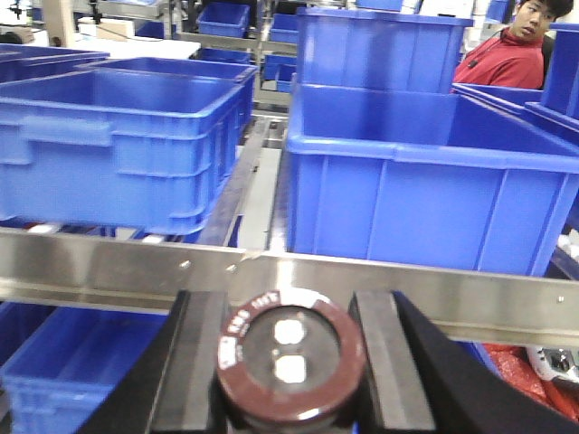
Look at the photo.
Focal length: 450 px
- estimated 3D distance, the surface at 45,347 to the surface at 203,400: 1.029 m
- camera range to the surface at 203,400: 0.080 m
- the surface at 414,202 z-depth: 0.536 m
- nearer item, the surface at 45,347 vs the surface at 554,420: the surface at 554,420
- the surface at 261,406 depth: 0.082 m
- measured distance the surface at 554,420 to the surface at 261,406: 0.047 m
